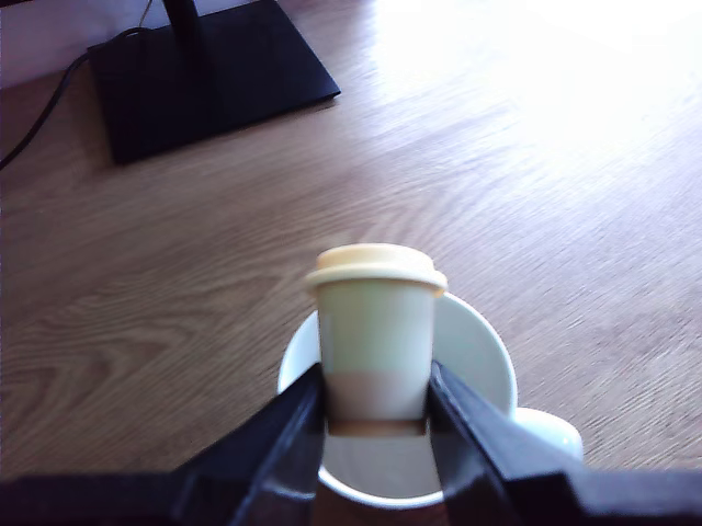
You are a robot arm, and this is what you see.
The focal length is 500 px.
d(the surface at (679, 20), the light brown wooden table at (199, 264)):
19 inches
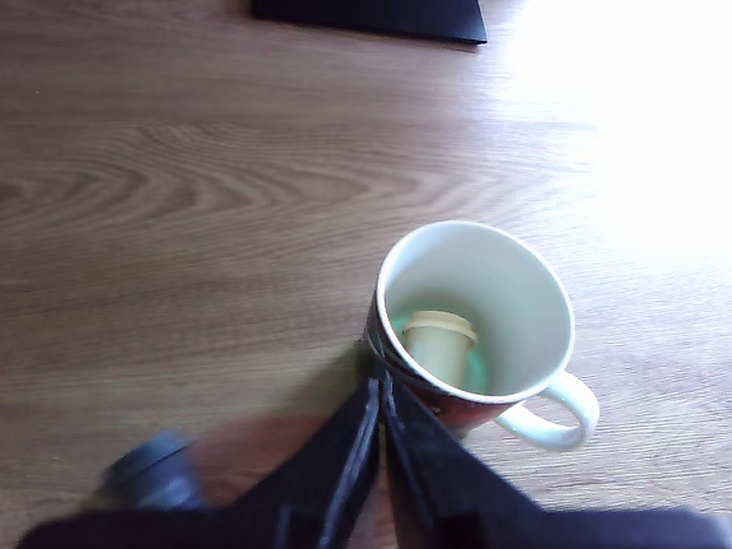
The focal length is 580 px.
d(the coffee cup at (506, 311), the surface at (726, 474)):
6 inches
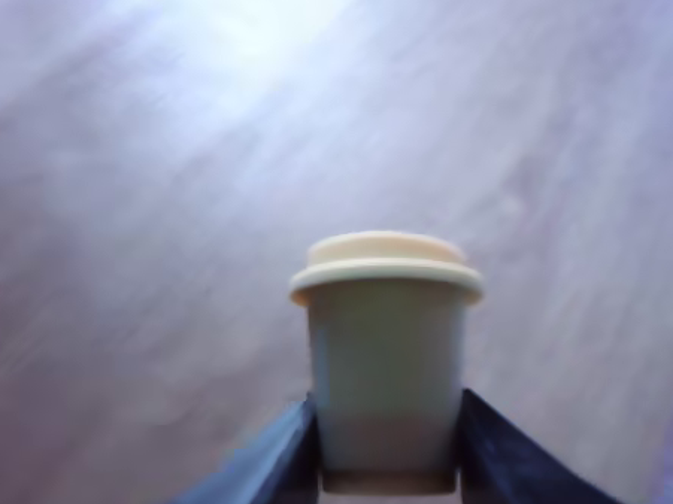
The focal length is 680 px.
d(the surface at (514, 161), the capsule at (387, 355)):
9 inches
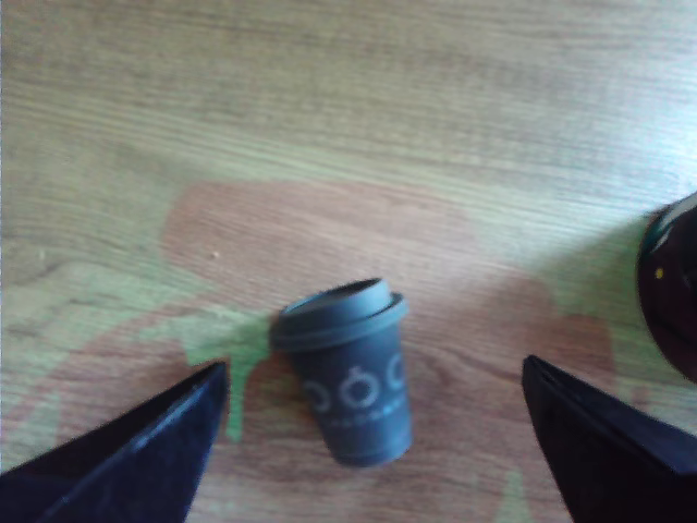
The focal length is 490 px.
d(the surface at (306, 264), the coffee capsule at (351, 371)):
2 inches
